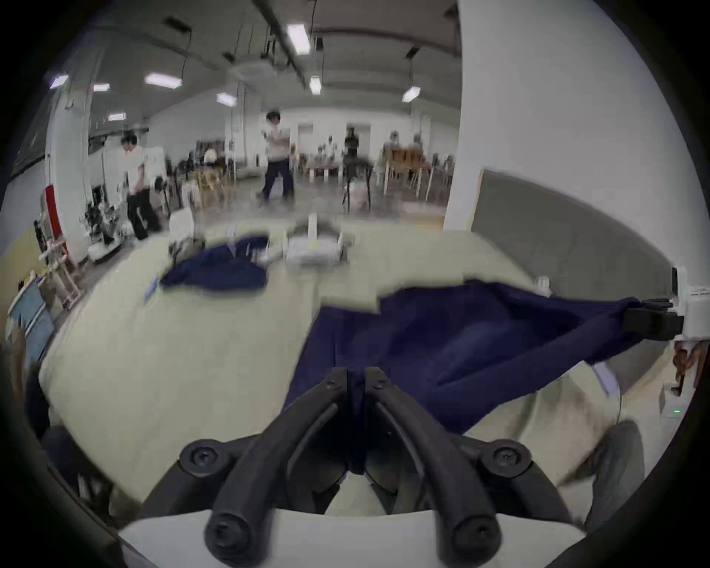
Would you say pixel (436,220) lies more than 100 cm from where the camera is? Return a boolean.
True
camera to pixel (198,190) distance pls
(in cm) A rough figure will do. Reply in plain English.
Pixel (198,190) sits about 317 cm away.
Work out whether pixel (342,254) or pixel (340,224) is the more distant one. Reply in plain English.
Pixel (340,224).
Pixel (465,212) vs pixel (211,410), which is nearer the lens? Reply in plain English.
Going with pixel (211,410).
Pixel (342,254) from pixel (465,212), distance? (in cm) A rough figure will do. Reply in plain English.
About 101 cm apart.
